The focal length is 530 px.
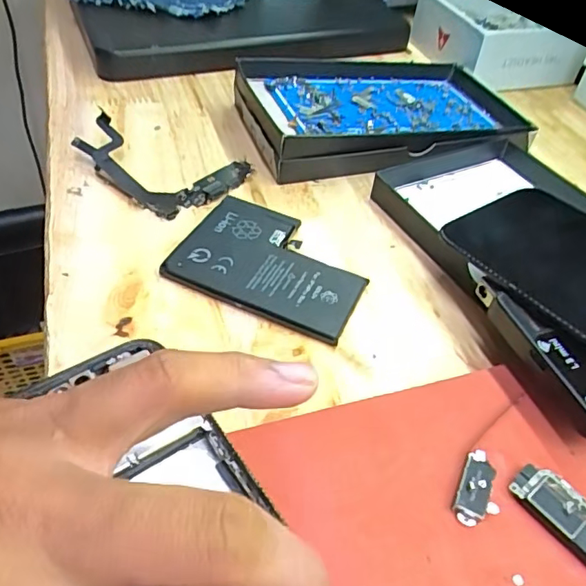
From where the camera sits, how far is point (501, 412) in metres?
0.20

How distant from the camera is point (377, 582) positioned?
16.2 cm

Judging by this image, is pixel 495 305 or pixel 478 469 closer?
pixel 478 469

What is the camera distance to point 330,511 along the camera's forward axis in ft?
0.58

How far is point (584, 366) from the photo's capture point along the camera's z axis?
19.5 cm

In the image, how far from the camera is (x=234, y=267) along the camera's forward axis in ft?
0.82

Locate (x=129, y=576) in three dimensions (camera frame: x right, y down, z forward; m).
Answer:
(-0.030, 0.052, 0.099)

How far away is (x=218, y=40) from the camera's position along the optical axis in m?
0.37

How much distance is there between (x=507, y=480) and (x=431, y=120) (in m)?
0.24

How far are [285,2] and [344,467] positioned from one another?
0.37 m

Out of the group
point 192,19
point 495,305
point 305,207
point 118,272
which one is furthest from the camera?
point 192,19

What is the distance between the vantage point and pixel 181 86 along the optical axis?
0.38 metres

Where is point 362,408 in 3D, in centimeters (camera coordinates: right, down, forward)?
(2.6, 4.4, 20.3)

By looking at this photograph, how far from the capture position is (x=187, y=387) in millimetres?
124

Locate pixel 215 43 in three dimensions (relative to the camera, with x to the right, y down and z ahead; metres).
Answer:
(-0.055, -0.176, 0.376)

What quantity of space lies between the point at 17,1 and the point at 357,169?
23.01 inches

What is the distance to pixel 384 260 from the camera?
0.876 feet

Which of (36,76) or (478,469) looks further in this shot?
(36,76)

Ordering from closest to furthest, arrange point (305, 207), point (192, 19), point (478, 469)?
point (478, 469)
point (305, 207)
point (192, 19)

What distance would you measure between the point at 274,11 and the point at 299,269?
0.898ft

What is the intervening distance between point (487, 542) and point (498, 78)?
0.33 m

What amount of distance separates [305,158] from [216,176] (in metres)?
0.05
